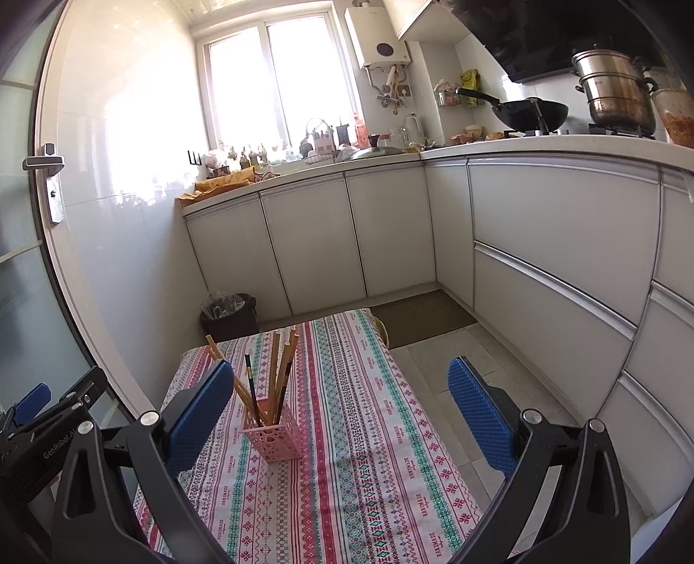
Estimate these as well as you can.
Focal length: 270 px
### Is distance camera to point (238,437) smaller than 79 cm? Return a boolean.
true

### Is it point (365,452) or point (435,288) that's closer to the camera?
point (365,452)

### What depth would a depth sensor at the camera report for point (429,208)? [cm]
130.0 cm

### How much distance separates the camera from point (208,224)? [cm]
117.9 cm

### Okay, how far behind point (406,424) does point (518,255) sit? [cm]
29.2 cm

### Find the real distance, not the image one, between point (238,437) and point (365,452). [cm]
26.7 cm

